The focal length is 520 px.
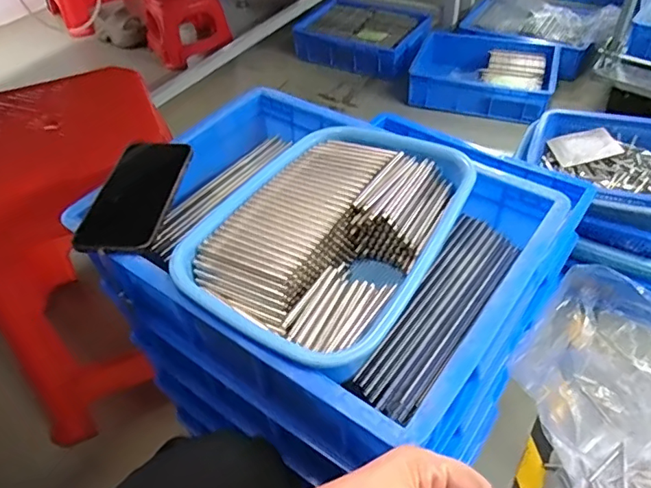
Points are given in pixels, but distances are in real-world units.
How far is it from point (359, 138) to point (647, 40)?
116.6 centimetres

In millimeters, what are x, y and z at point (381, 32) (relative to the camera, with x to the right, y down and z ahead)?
(192, -723, 1770)

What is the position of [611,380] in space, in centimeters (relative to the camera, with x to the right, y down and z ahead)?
(50.1, 23.9, 90.7)

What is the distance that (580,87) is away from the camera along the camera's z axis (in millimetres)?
1650

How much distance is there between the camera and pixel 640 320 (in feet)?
3.10

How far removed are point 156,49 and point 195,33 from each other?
0.16m

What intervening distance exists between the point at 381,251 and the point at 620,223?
563mm

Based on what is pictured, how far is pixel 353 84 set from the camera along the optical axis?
173.6 cm

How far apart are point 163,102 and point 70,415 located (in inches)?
39.02

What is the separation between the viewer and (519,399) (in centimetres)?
86.1

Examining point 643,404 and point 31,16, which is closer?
point 643,404

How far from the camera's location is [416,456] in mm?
307

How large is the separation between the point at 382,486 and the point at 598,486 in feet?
2.10

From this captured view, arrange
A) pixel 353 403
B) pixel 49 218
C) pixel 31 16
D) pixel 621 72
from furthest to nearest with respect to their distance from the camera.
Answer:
1. pixel 31 16
2. pixel 621 72
3. pixel 49 218
4. pixel 353 403

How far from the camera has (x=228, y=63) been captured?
5.549 feet

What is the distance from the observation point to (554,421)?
796mm

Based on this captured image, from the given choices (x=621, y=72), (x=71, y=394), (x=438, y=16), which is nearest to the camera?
(x=71, y=394)

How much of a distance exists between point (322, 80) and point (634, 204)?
1.14 metres

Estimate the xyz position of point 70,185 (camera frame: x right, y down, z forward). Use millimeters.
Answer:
(-317, -73, 644)

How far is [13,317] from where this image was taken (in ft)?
2.47

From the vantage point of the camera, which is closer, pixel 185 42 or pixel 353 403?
pixel 353 403

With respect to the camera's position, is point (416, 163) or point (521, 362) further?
point (521, 362)

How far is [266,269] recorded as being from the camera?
17.98 inches
